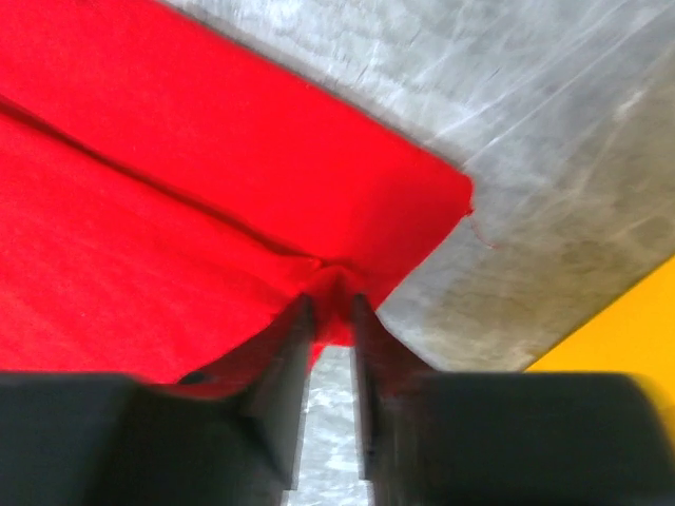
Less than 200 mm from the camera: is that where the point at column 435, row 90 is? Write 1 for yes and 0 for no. 1
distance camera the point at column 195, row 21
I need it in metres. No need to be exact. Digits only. 0.11
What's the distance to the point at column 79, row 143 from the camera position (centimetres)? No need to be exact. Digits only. 13
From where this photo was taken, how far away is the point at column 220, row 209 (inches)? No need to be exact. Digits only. 5
